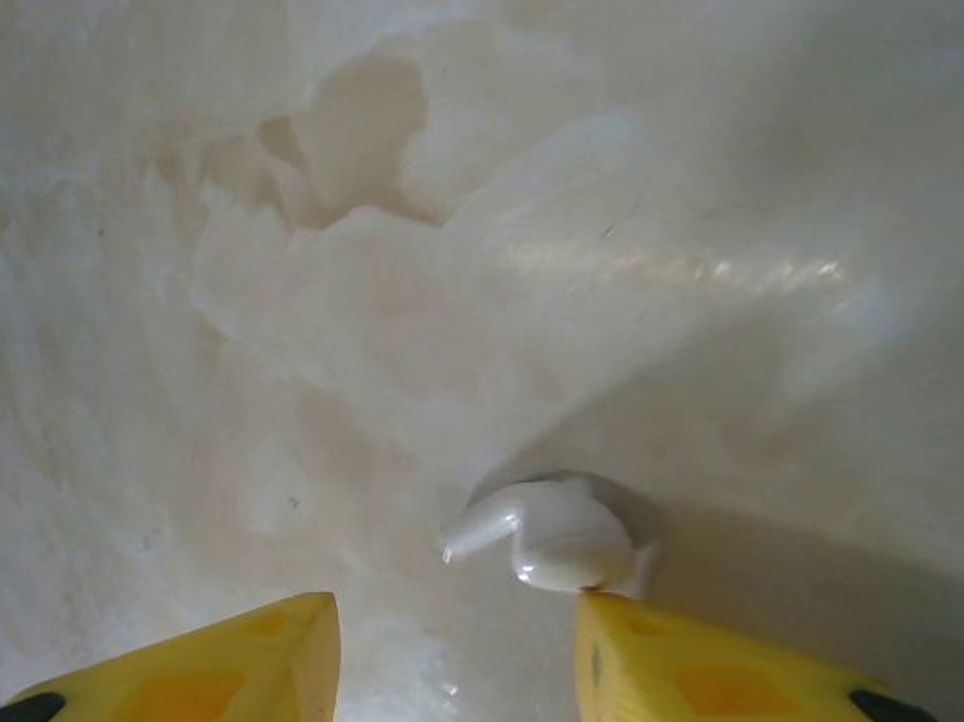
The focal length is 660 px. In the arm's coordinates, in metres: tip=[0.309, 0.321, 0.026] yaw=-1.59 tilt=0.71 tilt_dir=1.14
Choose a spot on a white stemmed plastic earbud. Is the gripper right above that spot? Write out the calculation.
White stemmed plastic earbud: pixel (573, 546)
Where the gripper would land: (513, 584)
Error right in the picture ≈ 0.013 m
Error up in the picture ≈ 0.012 m
Picture right, in the arm's axes = (cos(yaw), sin(yaw)) = (cos(-1.59), sin(-1.59)) = (-0.019, -1.000)
Picture up, in the arm's axes = (-sin(yaw), cos(yaw)) = (1.000, -0.019)
Move = error right × picture right + error up × picture up = 0.013 × (-0.019, -1.000) + 0.012 × (1.000, -0.019) = (0.012, -0.013) m
New position = tip + move = (0.309, 0.321) + (0.012, -0.013) = (0.321, 0.308) m
Distance to move = √(0.012² + (-0.013)²) = 0.018 m
Lined up (within 0.02 m)? 0.018 < 0.02, so yes
